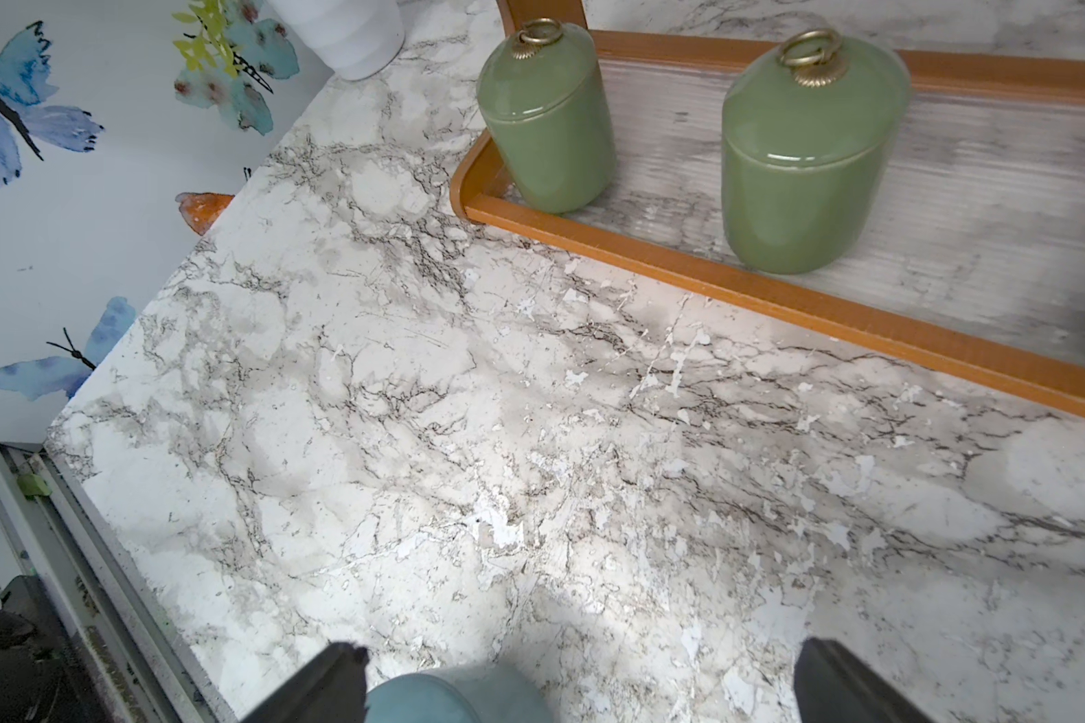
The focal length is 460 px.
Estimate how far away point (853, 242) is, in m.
0.240
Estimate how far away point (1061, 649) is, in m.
0.182
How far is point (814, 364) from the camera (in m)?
0.251
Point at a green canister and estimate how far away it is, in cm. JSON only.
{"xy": [540, 78], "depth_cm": 25.2}
